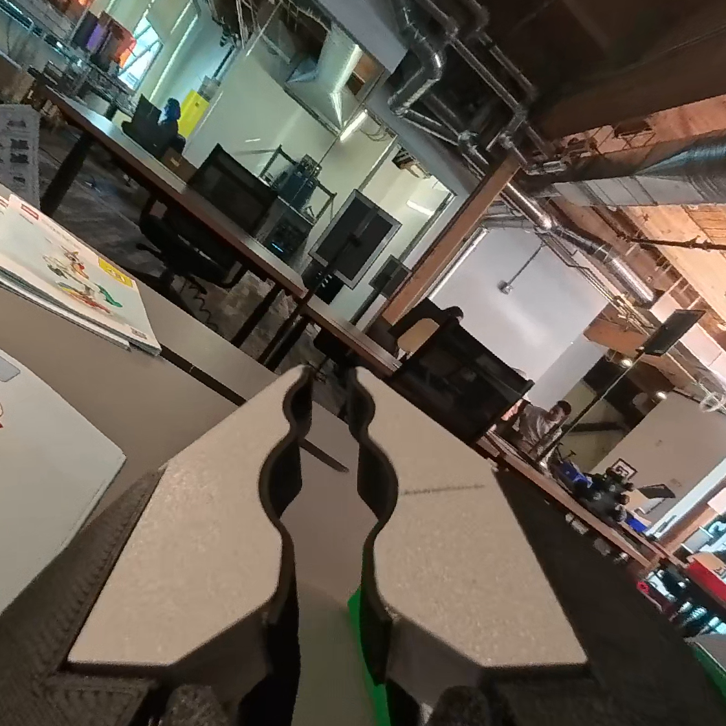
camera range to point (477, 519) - 8.4 centimetres
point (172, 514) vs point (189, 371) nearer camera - point (172, 514)
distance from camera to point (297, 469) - 10.6 centimetres
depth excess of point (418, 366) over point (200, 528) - 197.9 centimetres
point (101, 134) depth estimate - 203.2 centimetres
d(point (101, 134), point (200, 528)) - 235.2 centimetres
